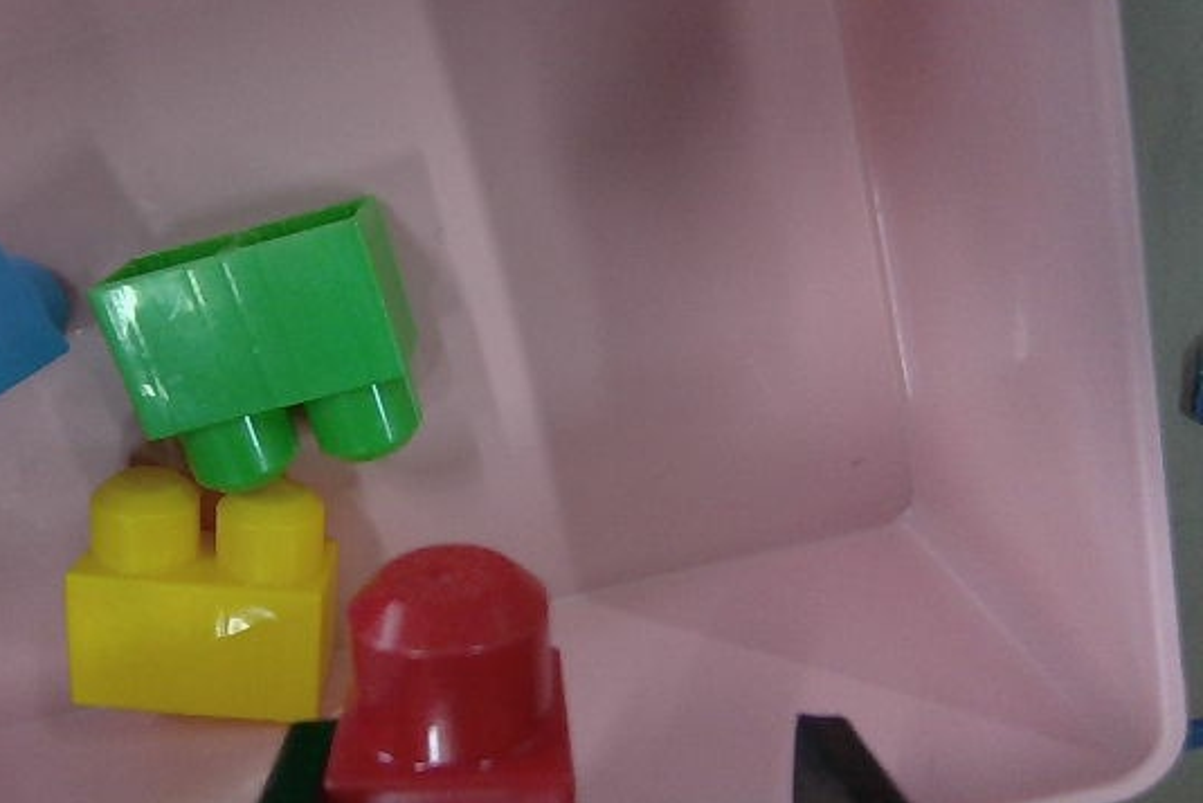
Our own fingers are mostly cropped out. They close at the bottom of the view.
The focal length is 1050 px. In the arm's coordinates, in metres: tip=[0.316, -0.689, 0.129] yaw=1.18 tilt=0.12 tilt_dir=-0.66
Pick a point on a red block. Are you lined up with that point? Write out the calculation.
Red block: pixel (448, 747)
Where the gripper would land: (564, 765)
Offset right in the picture ≈ -0.016 m
Offset up in the picture ≈ 0.013 m
Picture right, in the arm's axes = (cos(yaw), sin(yaw)) = (cos(1.18), sin(1.18)) = (0.381, 0.925)
Picture up, in the arm's axes = (-sin(yaw), cos(yaw)) = (-0.925, 0.381)
Move = offset right · picture right + offset up · picture up = -0.016 · (0.381, 0.925) + 0.013 · (-0.925, 0.381) = (-0.018, -0.010) m
Goal = tip + move = (0.316, -0.689) + (-0.018, -0.010) = (0.298, -0.699) m
Distance to move = √((-0.018)² + (-0.010)²) = 0.021 m
Lined up (within 0.02 m)? 0.021 ≥ 0.02, so no
